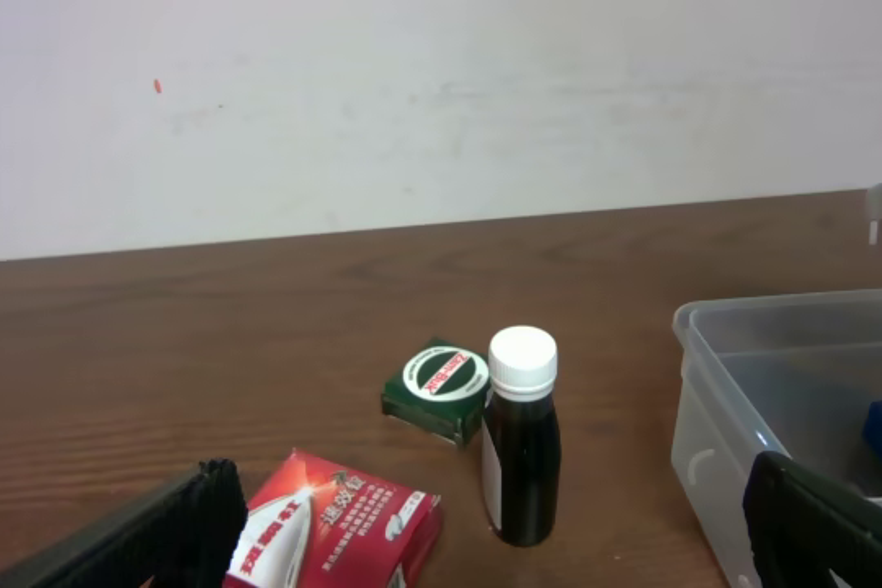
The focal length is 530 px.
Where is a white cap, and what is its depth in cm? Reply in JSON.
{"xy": [521, 353], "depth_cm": 22.6}
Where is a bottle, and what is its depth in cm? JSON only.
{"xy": [521, 433], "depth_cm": 23.5}
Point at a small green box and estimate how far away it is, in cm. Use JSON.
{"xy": [435, 392], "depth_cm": 33.5}
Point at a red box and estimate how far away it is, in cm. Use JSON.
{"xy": [340, 531], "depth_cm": 24.0}
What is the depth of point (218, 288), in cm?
51.0
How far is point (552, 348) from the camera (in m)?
0.226
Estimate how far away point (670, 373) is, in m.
0.383
